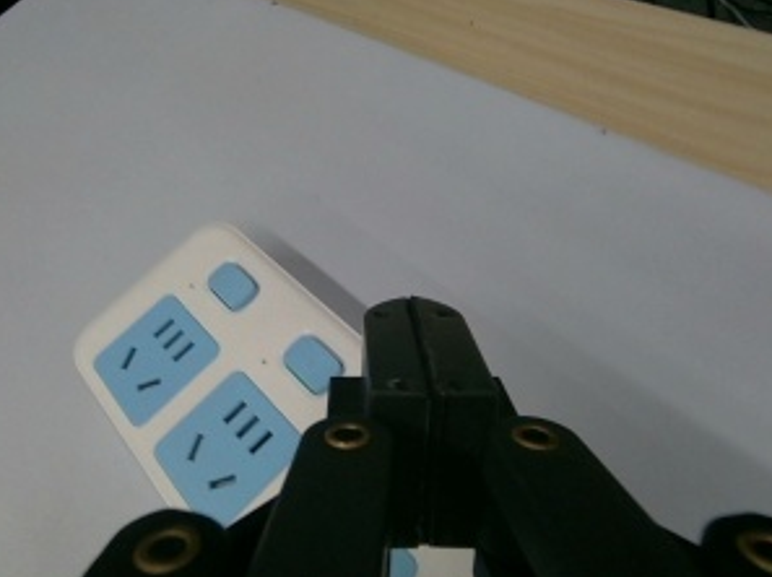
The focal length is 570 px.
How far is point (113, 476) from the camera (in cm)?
19.4
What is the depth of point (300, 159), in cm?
24.7
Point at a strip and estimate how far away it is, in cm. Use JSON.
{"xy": [191, 380], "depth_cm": 17.0}
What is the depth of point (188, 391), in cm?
16.8
